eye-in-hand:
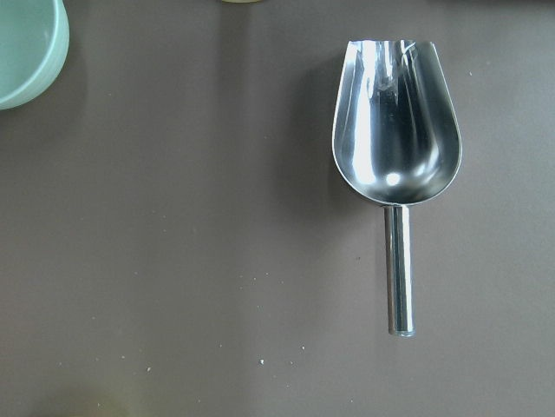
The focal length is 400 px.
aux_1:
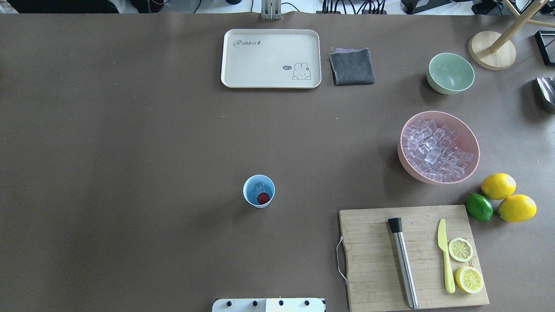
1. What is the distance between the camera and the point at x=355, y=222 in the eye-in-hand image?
34.3 cm
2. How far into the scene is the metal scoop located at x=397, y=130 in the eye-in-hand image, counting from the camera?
32.0 cm
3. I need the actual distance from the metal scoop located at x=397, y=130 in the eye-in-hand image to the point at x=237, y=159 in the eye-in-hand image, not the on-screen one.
13.4 cm
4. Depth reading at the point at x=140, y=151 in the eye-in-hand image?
34.6 cm
